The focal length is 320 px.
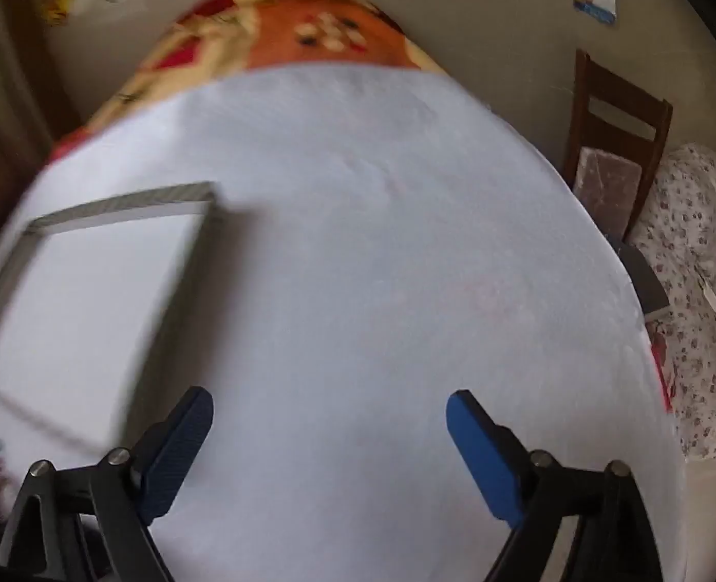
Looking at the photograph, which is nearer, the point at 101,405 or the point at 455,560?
the point at 455,560

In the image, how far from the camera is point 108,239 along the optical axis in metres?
0.229

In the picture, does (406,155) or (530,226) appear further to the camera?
(406,155)

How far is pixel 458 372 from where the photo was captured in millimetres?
174

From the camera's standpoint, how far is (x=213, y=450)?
142 millimetres

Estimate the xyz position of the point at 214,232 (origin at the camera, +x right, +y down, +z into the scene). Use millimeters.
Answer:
(-113, -48, 231)

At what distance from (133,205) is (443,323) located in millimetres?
276

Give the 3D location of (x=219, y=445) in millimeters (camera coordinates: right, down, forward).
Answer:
(-74, 84, 144)

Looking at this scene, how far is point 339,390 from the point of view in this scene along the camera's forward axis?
6.55 inches

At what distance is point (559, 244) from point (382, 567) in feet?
0.896

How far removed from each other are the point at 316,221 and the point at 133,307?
0.156 metres

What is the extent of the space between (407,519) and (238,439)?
0.327ft

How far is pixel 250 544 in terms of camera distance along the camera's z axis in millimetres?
114

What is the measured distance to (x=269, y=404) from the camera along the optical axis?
6.30 inches

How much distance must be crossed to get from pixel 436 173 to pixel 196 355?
252 millimetres

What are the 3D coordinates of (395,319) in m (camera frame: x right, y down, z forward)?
(0.023, 0.017, 0.192)

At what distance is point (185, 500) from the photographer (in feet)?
0.405

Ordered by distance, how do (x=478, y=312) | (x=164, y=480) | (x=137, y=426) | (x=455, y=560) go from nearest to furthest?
(x=164, y=480)
(x=455, y=560)
(x=137, y=426)
(x=478, y=312)

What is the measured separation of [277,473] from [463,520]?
0.334 ft

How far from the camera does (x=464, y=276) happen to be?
0.698 feet

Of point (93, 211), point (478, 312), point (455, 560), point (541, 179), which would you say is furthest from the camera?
point (541, 179)

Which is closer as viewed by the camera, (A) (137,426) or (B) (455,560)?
(B) (455,560)

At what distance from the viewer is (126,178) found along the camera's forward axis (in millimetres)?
260
